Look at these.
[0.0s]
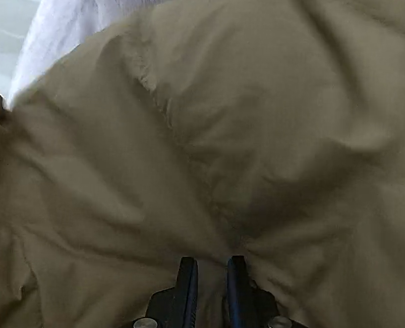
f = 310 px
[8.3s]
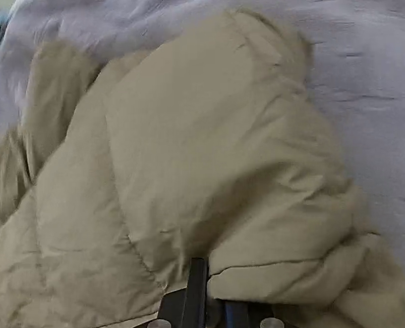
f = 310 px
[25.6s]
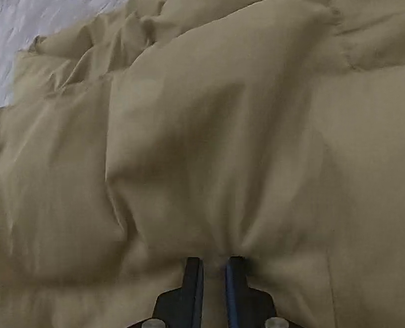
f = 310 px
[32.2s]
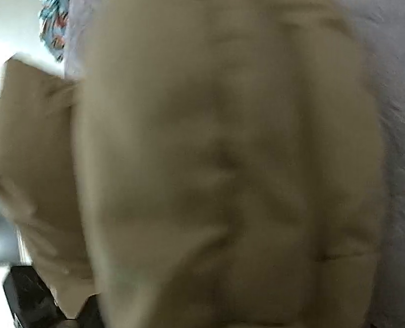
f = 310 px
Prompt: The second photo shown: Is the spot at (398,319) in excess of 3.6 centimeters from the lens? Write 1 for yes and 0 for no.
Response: 1

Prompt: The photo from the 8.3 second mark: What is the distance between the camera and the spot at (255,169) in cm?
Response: Around 10.0 centimeters.

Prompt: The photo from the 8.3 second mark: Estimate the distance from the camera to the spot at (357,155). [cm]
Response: I'd say 14.6 centimeters.

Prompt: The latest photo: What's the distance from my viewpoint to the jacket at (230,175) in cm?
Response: That's 6.1 centimeters.

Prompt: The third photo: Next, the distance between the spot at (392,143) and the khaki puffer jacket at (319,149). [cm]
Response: It comes to 2.8 centimeters.

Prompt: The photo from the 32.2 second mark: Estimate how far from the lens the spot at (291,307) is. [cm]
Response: I'd say 5.8 centimeters.

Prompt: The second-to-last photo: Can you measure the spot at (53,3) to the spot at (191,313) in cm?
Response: Approximately 40.5 centimeters.

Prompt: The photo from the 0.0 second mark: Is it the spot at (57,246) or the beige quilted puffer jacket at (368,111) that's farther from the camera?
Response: The spot at (57,246) lies farther out.

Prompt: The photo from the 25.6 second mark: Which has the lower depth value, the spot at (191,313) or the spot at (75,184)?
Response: Looks like the spot at (191,313).

